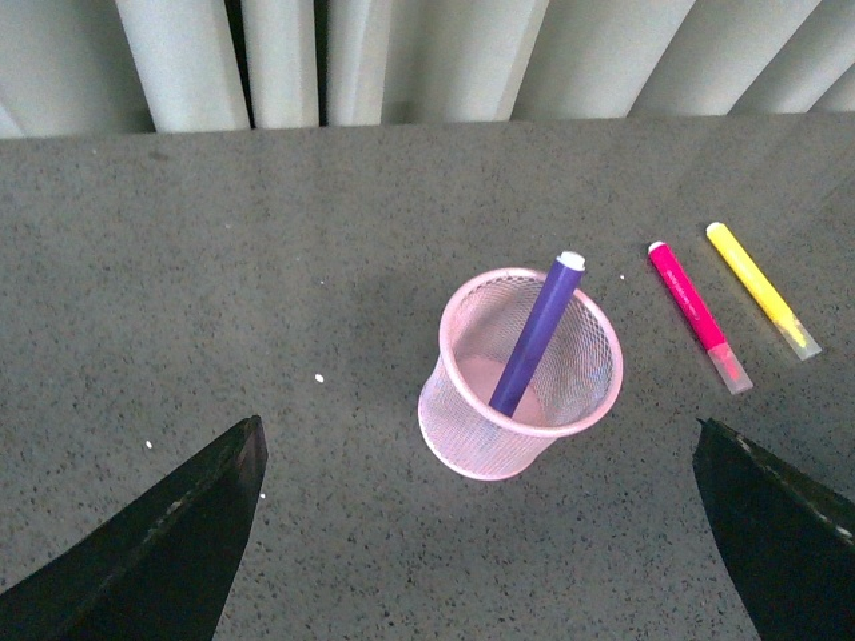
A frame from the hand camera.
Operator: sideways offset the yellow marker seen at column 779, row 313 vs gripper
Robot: Best guess: 27.2cm right.
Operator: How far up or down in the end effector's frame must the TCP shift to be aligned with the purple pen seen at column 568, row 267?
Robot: Shift 3.3cm down.
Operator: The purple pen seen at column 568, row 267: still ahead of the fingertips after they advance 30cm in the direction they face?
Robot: Nope.
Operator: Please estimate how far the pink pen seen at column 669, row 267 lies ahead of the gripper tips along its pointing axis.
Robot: Close to 31.2cm.
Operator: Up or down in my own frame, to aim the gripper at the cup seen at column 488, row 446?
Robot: The gripper should go down.
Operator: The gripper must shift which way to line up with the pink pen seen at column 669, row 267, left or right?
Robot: The pink pen seen at column 669, row 267? right.
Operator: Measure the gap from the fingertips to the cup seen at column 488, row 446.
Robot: About 16.4cm.
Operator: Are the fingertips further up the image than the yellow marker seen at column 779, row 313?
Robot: Nope.
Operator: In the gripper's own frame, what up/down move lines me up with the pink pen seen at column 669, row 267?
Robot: Shift 10.0cm down.
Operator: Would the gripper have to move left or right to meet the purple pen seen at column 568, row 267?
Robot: The answer is right.
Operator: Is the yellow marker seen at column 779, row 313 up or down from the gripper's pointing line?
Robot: Go down.
